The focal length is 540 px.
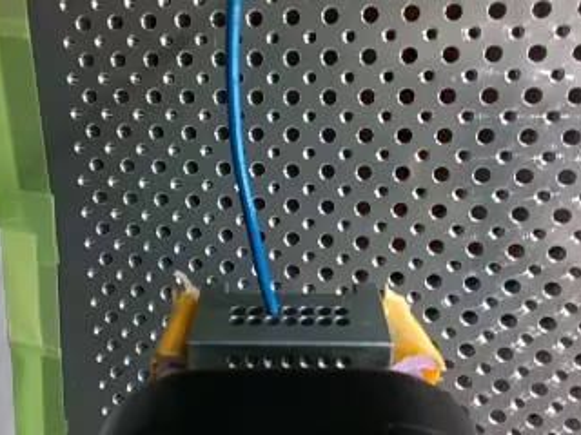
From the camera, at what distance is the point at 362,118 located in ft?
0.958

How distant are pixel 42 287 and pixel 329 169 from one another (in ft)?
0.677

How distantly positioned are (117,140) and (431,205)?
0.605 ft

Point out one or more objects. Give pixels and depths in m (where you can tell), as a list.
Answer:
- blue cable (246,182)
- connector (291,348): 0.104 m

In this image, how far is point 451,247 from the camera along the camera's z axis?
299 mm

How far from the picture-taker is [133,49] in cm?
30.8

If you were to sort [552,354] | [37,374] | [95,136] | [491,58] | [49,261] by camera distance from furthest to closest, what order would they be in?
1. [37,374]
2. [49,261]
3. [95,136]
4. [552,354]
5. [491,58]

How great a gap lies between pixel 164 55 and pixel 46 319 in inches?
7.63

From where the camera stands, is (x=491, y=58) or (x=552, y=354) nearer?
(x=491, y=58)

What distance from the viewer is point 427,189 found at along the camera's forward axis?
29.4cm

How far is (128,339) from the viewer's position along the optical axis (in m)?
0.355

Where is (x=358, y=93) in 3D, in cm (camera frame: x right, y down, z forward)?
(3.6, -6.5, 29.0)

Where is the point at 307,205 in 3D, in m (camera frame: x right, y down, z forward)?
(0.010, -0.007, 0.309)

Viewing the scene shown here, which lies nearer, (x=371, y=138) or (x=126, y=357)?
(x=371, y=138)

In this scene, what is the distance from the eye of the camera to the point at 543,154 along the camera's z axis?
0.281 metres

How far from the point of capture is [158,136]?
32.1 cm

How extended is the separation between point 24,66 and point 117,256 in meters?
0.125

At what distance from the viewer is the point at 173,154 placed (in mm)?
319
